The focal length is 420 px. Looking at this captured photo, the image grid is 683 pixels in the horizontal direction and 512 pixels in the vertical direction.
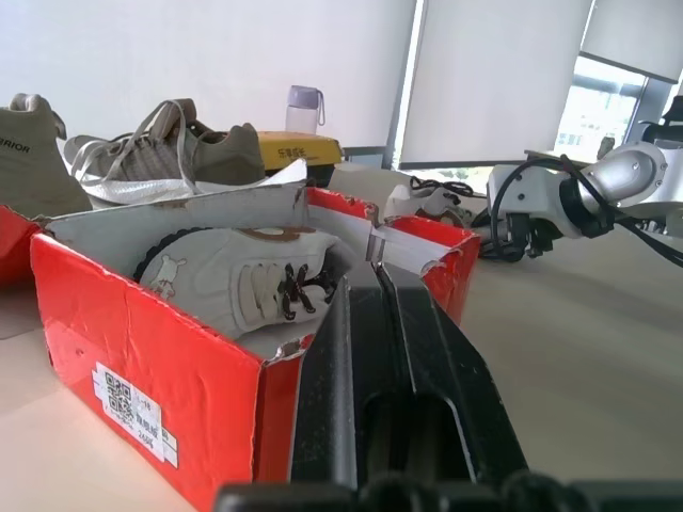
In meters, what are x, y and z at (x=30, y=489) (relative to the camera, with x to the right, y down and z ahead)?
(-0.113, 0.084, 0.153)

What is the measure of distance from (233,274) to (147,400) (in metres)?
0.089

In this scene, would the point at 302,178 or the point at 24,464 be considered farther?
the point at 302,178

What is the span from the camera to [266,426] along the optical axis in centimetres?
12.1

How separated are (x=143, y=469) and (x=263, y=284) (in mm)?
107

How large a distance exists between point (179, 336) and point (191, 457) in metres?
0.045

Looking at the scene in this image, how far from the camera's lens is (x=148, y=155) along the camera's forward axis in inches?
16.87

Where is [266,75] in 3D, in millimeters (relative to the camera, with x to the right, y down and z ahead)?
(-157, -396, 892)

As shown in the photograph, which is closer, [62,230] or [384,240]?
[62,230]

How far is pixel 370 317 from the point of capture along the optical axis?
72 mm

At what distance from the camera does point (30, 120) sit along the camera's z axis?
0.304m

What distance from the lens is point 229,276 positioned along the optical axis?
0.228 metres

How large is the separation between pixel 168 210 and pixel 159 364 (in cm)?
11.3

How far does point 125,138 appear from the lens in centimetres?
45.4

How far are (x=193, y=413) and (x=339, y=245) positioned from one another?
0.167 meters

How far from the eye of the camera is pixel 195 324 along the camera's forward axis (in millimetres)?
127

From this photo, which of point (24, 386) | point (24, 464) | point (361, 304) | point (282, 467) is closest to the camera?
point (361, 304)

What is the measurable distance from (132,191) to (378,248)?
272mm

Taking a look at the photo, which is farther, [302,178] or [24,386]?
[302,178]

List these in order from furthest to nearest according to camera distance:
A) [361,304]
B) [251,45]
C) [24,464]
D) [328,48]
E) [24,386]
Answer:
1. [328,48]
2. [251,45]
3. [24,386]
4. [24,464]
5. [361,304]

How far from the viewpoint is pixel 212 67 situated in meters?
0.783

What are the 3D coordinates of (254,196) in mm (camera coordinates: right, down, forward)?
(-57, -42, 280)

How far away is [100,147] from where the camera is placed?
1.403 ft
